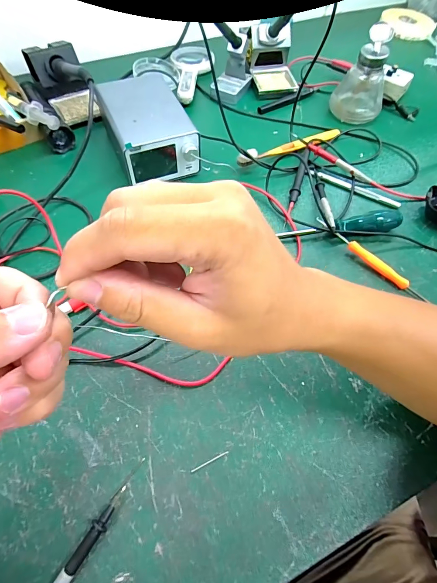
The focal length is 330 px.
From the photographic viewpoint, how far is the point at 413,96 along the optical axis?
0.587 meters

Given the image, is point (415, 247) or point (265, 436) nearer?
point (265, 436)

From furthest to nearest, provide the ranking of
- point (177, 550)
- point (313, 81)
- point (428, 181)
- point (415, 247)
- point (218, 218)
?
point (313, 81)
point (428, 181)
point (415, 247)
point (177, 550)
point (218, 218)

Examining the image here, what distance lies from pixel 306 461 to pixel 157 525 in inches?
5.11

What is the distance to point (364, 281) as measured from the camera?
384mm

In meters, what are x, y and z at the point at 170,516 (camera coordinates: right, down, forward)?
(-0.037, 0.175, 0.257)

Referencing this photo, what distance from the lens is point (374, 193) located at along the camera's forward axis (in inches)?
17.55

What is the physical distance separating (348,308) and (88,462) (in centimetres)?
24.2

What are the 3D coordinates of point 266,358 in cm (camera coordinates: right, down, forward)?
(4.7, 6.6, 32.7)

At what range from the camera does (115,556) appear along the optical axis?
24.3cm

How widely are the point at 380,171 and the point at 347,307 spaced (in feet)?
1.288

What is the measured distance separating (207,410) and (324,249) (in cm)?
23.7

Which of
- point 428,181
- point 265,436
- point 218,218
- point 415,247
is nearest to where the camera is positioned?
point 218,218

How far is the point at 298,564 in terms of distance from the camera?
0.245 meters

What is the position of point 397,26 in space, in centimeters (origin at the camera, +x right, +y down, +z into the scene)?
(38.4, -56.7, 70.7)

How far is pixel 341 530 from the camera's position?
0.842 ft

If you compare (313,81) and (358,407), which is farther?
(313,81)

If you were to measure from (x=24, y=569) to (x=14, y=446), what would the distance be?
86 millimetres

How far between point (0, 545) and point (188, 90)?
598mm

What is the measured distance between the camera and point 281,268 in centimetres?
14.5

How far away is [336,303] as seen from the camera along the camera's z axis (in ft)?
0.576

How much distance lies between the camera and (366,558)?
406 mm
